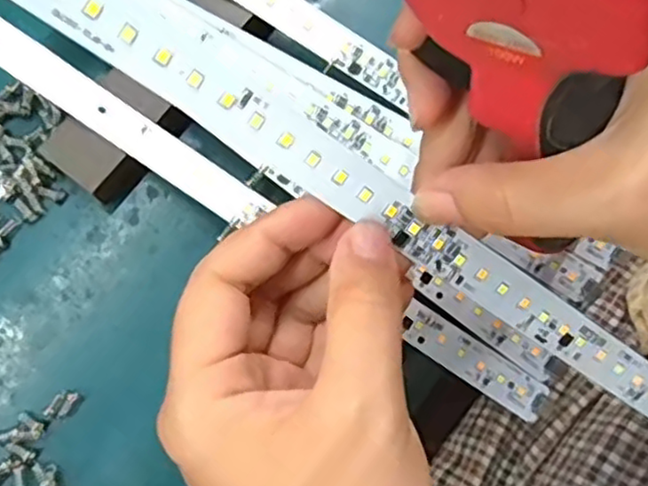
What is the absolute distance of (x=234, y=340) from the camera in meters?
0.194

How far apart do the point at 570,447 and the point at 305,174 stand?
0.787ft

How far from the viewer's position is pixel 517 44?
156mm

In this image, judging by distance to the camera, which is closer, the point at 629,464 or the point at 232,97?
the point at 232,97

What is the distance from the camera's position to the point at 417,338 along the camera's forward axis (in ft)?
0.941

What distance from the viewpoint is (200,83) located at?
177 millimetres

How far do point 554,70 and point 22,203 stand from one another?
233 millimetres

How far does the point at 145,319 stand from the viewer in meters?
0.295

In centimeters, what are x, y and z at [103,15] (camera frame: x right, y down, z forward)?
(-5.5, -5.7, 16.6)

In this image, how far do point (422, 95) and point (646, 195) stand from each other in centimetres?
7.0

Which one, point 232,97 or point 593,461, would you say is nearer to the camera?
point 232,97

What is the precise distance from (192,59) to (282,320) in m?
0.094

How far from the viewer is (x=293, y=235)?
7.95 inches

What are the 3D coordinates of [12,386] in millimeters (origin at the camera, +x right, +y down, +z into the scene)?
(-130, 60, 284)

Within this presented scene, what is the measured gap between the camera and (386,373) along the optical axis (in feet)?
0.575

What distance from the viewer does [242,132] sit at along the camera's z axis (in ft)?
0.609

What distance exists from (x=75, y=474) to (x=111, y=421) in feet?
0.079

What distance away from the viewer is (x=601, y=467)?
326 mm

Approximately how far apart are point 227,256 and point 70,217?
13.2 cm

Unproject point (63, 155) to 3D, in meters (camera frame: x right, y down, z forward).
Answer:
(-0.111, -0.038, 0.283)
